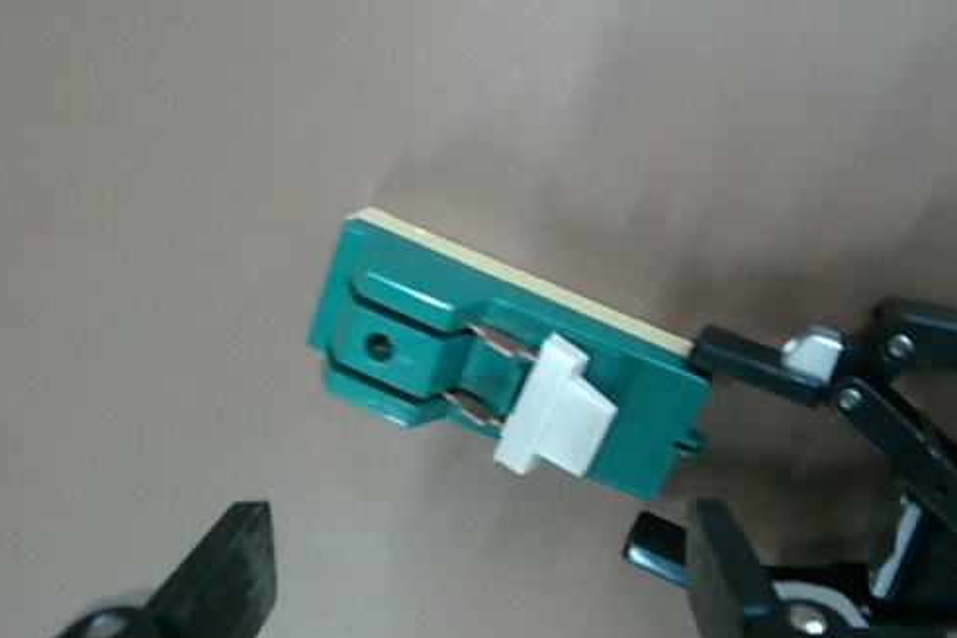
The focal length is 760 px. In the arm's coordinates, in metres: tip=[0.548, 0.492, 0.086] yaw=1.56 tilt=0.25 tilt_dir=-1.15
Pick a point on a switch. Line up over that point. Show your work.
Switch: pixel (507, 361)
Where the gripper would land: (524, 436)
Error right in the image ≈ -0.007 m
Error up in the image ≈ 0.017 m
Image right, in the arm's axes = (cos(yaw), sin(yaw)) = (cos(1.56), sin(1.56)) = (0.011, 1.000)
Image up, in the arm's axes = (-sin(yaw), cos(yaw)) = (-1.000, 0.011)
Move = error right × image right + error up × image up = -0.007 × (0.011, 1.000) + 0.017 × (-1.000, 0.011) = (-0.017, -0.007) m
New position = tip + move = (0.548, 0.492) + (-0.017, -0.007) = (0.531, 0.485) m
Distance to move = √((-0.017)² + (-0.007)²) = 0.018 m
Already lined up (within 0.02 m)? 0.018 < 0.02, so yes
